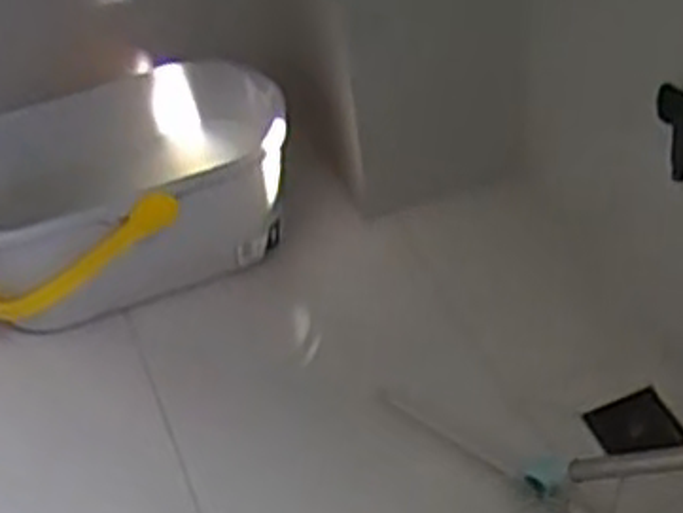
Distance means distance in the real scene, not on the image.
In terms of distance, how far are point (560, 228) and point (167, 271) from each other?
0.516 meters

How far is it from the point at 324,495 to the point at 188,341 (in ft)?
1.050

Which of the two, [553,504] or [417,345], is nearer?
[553,504]

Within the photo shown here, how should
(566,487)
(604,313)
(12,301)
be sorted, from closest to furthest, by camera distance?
(566,487)
(604,313)
(12,301)

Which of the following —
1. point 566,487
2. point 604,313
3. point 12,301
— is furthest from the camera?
point 12,301

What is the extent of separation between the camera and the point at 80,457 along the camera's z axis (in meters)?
1.520

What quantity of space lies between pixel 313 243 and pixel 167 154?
0.254 metres

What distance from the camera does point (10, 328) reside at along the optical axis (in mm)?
1626

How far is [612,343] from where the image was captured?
144.5 centimetres

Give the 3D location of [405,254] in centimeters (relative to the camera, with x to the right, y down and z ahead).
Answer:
(9.4, -0.3, 170.4)

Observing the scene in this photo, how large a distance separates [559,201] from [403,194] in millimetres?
305

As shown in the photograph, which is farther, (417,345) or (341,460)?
(417,345)

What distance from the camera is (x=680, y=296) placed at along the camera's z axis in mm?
1344

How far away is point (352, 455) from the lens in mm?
1467

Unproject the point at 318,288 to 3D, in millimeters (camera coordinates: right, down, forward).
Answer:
(-33, 48, 1756)

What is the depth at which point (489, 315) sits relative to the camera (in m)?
1.590

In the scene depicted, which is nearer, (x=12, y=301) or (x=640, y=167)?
(x=640, y=167)

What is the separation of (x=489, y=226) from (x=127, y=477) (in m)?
0.578

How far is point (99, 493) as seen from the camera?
148.4cm

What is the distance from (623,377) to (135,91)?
0.810m

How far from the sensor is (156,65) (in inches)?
66.79

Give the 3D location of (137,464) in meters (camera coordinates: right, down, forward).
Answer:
(-0.259, 0.265, 1.507)

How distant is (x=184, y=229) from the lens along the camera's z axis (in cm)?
151.4
